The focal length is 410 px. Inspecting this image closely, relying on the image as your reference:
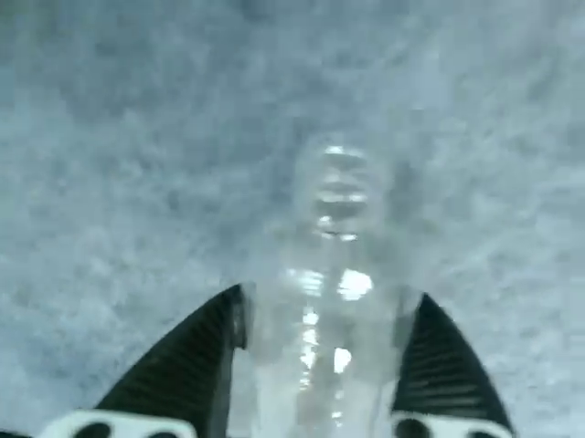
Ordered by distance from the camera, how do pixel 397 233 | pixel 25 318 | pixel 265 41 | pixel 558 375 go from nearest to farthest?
pixel 265 41 → pixel 397 233 → pixel 558 375 → pixel 25 318

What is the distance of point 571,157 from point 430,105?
1.36 inches

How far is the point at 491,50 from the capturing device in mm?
83

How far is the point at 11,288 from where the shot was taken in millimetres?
151

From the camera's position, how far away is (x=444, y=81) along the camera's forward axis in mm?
88

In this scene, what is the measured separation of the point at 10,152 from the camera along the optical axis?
0.380 feet

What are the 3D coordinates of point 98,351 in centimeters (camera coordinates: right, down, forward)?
(-8.2, 5.3, 16.5)

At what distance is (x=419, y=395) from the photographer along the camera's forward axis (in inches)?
3.32

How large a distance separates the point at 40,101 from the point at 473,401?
12.3 cm

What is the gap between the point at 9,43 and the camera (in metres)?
0.097

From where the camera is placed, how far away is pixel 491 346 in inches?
5.17

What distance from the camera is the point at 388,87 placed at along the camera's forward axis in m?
0.090

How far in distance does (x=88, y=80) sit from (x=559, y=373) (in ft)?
0.533

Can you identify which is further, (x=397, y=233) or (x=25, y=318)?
(x=25, y=318)

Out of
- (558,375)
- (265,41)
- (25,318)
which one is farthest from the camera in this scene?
(25,318)

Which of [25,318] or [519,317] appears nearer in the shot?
[519,317]

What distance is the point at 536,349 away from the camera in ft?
0.423

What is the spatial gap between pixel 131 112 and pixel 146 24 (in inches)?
0.88

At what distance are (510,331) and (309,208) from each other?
0.242 ft

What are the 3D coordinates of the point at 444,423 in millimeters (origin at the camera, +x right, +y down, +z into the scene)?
(27, 38, 77)

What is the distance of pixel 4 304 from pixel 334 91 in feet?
0.491

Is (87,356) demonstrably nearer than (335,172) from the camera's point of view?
No

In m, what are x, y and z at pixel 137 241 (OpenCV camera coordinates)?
(-0.051, 0.007, 0.128)
